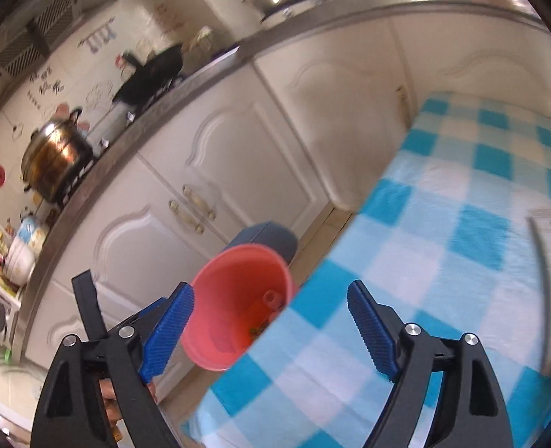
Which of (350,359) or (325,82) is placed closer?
(350,359)

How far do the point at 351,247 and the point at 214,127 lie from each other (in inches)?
19.74

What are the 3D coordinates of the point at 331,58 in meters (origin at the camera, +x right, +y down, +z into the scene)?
(0.124, -0.362, 0.388)

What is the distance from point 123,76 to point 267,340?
3.689ft

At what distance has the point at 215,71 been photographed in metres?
0.47

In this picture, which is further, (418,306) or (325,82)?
(325,82)

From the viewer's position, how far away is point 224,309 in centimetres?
44.7

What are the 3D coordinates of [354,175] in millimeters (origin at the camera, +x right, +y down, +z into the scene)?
(257, -157, 694)

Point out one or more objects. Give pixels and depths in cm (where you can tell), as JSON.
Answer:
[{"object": "printed paper", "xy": [550, 228]}, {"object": "checked tablecloth", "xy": [455, 209], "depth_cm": 15.9}]

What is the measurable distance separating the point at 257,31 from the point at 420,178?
3.264ft

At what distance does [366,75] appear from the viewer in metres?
0.37

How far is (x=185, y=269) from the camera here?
61.4 centimetres

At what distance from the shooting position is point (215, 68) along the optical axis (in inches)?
18.36

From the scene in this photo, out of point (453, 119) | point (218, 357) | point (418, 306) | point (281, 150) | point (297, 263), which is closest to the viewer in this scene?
point (418, 306)

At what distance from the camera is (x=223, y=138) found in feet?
1.88

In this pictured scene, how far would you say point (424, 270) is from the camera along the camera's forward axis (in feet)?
0.48

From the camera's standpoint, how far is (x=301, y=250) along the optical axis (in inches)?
38.17
